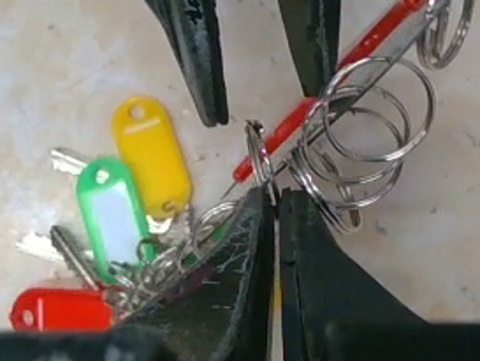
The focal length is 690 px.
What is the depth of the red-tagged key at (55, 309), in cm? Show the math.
Actual size ≈ 3.5 cm
Edges: (13, 309), (111, 309)
Size in the image = 111 - 13 = 98 px
Distance = focal length · actual size / size in the image = 690 · 3.5 / 98 = 24.6 cm
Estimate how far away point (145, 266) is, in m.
0.250
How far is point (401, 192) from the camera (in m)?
0.274
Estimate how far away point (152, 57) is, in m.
0.275
